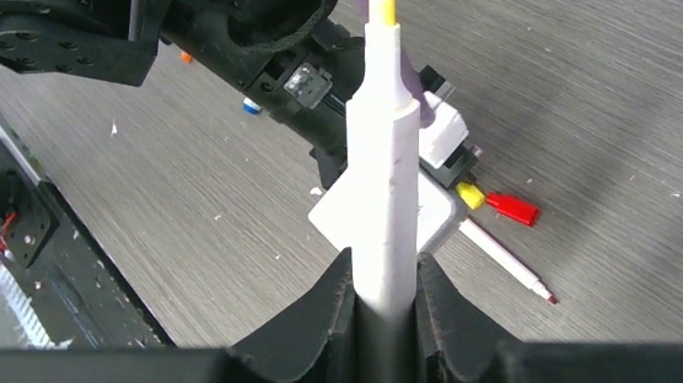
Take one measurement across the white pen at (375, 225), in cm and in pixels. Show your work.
Actual size ≈ 1.2 cm
Edges: (353, 225), (417, 225)
Apparent size = 417 − 353 = 64 px
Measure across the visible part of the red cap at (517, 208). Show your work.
Actual size ≈ 3.6 cm
Edges: (487, 195), (537, 218)
Apparent size = √((537 − 487)² + (218 − 195)²) = 55 px
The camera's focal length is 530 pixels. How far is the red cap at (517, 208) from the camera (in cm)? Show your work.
Distance = focal length × actual size ÷ apparent size = 530 × 3.6 ÷ 55 = 34.7 cm
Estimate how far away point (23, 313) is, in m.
0.58
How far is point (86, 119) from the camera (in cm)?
58.7
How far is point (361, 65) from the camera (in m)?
0.26
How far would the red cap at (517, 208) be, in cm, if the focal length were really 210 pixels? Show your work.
Distance = focal length × actual size ÷ apparent size = 210 × 3.6 ÷ 55 = 13.7 cm
